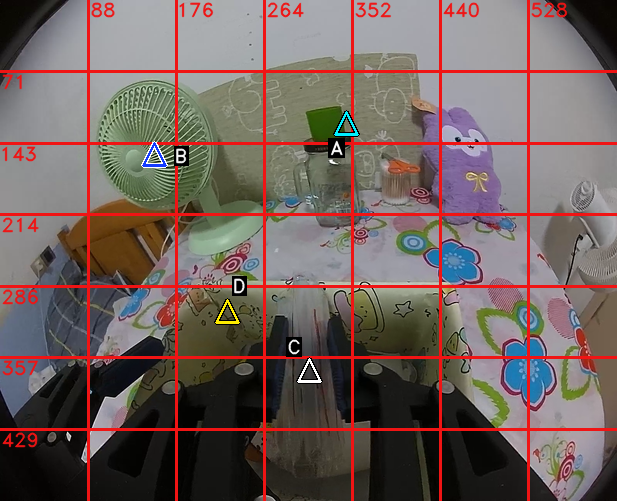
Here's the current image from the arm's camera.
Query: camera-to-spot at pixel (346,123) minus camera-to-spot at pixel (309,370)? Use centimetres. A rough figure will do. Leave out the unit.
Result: 29
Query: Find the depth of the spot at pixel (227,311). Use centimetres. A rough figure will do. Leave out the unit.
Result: 19
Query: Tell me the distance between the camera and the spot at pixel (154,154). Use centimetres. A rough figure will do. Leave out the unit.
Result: 24
